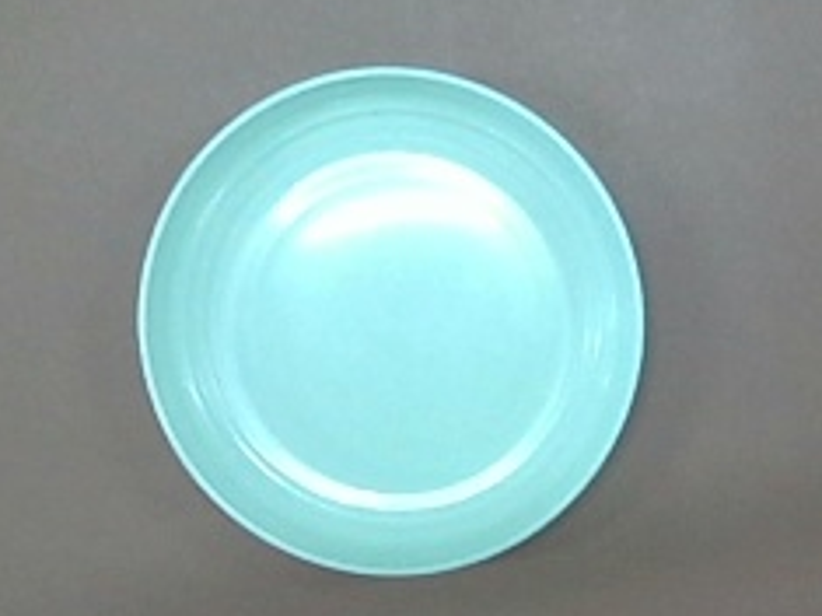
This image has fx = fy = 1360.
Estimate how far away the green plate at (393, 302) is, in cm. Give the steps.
Physical size ≈ 19.7 cm
Opposite edges: (391, 68), (391, 572)
Size in the image = 572 - 68 = 504 px
Distance = focal length × physical size / size in the image = 1360 × 19.7 / 504 = 53.2 cm
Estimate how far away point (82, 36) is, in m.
0.538
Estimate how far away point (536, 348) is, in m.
0.549
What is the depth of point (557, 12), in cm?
53.6
